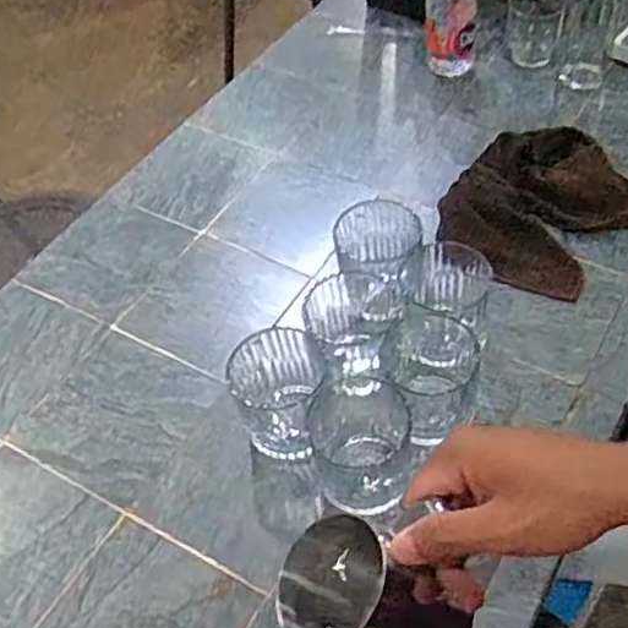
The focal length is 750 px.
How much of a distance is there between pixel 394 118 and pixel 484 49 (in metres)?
0.177

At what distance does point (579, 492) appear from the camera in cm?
36.2

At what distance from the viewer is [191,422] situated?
71.4cm

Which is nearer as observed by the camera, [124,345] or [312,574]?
[312,574]

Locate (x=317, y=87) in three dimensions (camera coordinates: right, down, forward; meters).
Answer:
(0.006, -0.307, 1.033)

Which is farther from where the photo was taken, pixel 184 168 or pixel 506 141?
pixel 184 168

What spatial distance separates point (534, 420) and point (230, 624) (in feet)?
1.023

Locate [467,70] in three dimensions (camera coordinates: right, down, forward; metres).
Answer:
(0.208, -0.330, 1.012)

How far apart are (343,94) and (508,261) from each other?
1.228 feet

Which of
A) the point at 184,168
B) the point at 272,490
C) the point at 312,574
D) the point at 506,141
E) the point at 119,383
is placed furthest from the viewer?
the point at 184,168

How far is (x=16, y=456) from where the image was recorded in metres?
0.726

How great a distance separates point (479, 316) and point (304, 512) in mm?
259

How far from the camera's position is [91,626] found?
60.6 centimetres

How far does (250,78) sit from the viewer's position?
1088mm

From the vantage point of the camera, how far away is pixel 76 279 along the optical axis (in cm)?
85.6

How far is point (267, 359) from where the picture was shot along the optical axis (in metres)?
0.698

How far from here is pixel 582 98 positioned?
0.945m

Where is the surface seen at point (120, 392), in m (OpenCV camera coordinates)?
(-0.186, 0.076, 0.751)

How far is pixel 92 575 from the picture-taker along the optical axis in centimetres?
63.4

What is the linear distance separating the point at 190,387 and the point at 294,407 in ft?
0.388

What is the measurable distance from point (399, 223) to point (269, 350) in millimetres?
187

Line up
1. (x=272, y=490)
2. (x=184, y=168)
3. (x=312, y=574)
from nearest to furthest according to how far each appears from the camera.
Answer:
1. (x=312, y=574)
2. (x=272, y=490)
3. (x=184, y=168)
